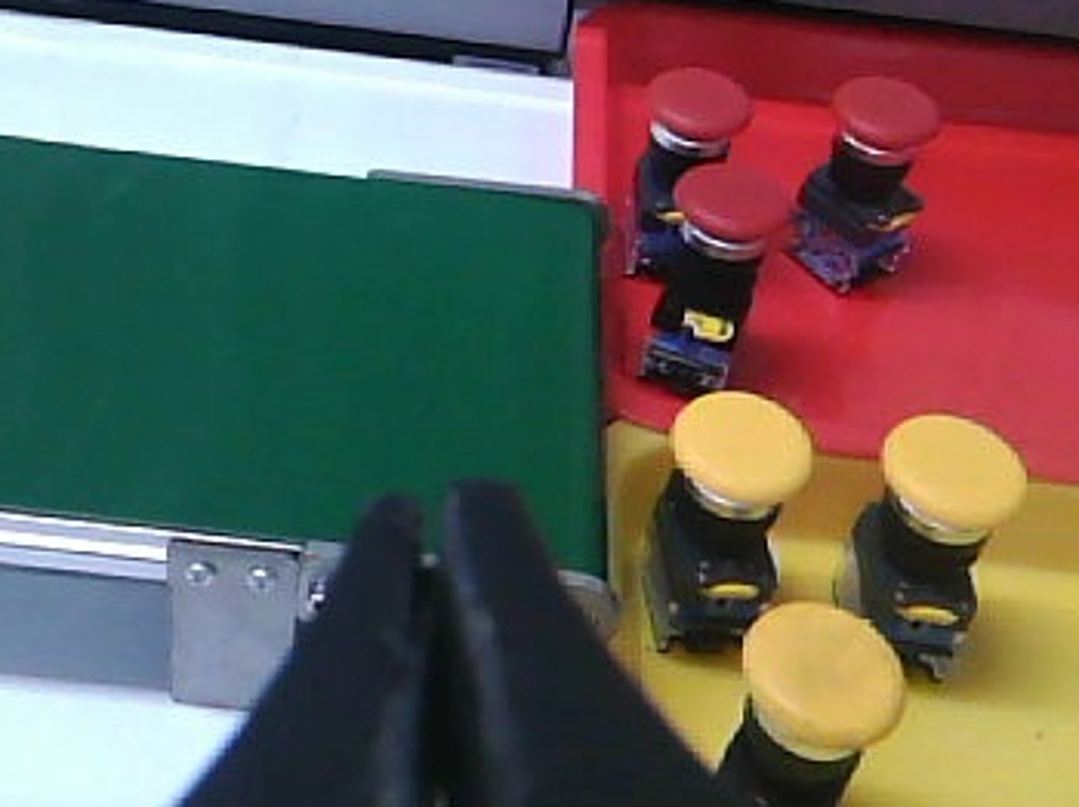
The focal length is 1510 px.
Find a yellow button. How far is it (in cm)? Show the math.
Pixel: (827, 691)
Endpoints: (747, 677), (901, 677)
Size in pixels = 901 - 747 = 154 px
True size ≈ 3.5 cm
Depth = focal length * true size / size in pixels = 1510 * 3.5 / 154 = 34.3 cm
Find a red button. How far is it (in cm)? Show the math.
Pixel: (698, 106)
Endpoints: (648, 106), (750, 106)
Size in pixels = 750 - 648 = 102 px
True size ≈ 3.6 cm
Depth = focal length * true size / size in pixels = 1510 * 3.6 / 102 = 53.3 cm
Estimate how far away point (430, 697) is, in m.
0.089
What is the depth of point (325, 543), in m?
0.383
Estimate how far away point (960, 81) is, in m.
0.651
